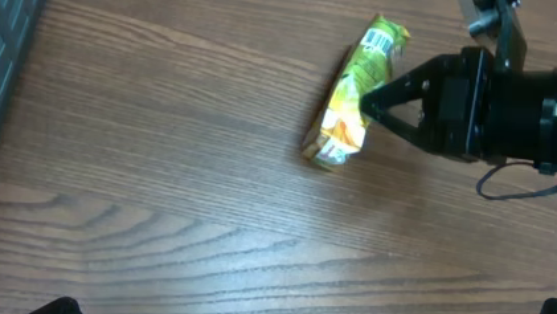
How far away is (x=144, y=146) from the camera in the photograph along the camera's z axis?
1.129ft

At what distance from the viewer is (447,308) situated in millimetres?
358

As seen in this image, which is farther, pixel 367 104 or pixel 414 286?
pixel 414 286

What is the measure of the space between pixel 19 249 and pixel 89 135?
94 mm

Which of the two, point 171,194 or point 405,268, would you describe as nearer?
point 171,194

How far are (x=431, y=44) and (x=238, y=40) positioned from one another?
204 mm

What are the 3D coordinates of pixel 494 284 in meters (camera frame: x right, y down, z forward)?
(0.196, 0.115, 0.374)

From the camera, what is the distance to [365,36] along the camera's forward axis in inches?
14.61

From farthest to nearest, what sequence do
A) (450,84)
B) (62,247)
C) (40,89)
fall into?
(40,89) → (62,247) → (450,84)

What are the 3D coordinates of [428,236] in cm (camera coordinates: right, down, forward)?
(13.4, 7.1, 37.4)

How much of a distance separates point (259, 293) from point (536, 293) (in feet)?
0.856

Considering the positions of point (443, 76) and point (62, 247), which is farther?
point (62, 247)

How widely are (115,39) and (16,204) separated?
15.2cm

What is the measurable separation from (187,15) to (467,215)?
12.37 inches

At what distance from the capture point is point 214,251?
13.01 inches

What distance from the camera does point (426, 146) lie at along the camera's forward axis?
0.924 feet

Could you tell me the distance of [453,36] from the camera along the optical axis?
1.496 feet

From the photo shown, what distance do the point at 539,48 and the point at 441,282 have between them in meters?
0.308

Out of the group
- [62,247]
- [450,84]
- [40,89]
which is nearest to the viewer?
[450,84]

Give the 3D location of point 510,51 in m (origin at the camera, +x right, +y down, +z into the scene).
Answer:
(0.149, -0.068, 0.268)

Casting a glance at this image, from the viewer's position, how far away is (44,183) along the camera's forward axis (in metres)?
0.319

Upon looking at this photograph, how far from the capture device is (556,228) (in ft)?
1.339

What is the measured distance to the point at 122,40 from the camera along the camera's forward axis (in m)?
0.369
